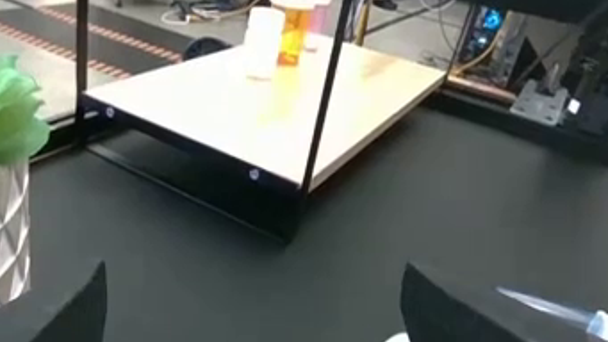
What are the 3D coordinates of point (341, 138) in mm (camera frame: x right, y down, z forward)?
(26, -24, 443)

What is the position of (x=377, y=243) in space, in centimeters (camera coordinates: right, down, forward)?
(4.7, 4.9, 40.3)

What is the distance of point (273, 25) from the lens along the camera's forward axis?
530mm

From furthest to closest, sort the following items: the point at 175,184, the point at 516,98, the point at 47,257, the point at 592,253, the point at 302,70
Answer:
1. the point at 516,98
2. the point at 302,70
3. the point at 592,253
4. the point at 175,184
5. the point at 47,257

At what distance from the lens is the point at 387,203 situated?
452mm

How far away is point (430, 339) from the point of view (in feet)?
0.33

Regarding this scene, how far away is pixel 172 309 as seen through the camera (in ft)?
0.97

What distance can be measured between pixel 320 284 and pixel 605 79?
17.91 inches

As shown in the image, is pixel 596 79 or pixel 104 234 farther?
pixel 596 79

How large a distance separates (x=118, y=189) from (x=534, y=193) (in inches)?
13.78

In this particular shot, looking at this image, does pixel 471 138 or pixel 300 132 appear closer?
pixel 300 132

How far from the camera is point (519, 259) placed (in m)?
0.43

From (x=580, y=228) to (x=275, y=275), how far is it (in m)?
0.27

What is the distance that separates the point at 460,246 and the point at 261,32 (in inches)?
9.98

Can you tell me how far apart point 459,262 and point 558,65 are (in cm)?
41.4

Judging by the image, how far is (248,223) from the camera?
1.251 feet

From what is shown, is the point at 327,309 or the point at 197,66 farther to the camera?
the point at 197,66

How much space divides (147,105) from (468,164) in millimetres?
298

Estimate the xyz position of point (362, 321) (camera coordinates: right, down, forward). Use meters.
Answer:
(0.031, 0.083, 0.326)

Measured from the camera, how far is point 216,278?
327 millimetres

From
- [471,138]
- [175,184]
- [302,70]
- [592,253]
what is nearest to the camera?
[175,184]

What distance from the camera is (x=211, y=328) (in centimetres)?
29.0

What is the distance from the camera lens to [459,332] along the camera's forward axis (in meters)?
0.09
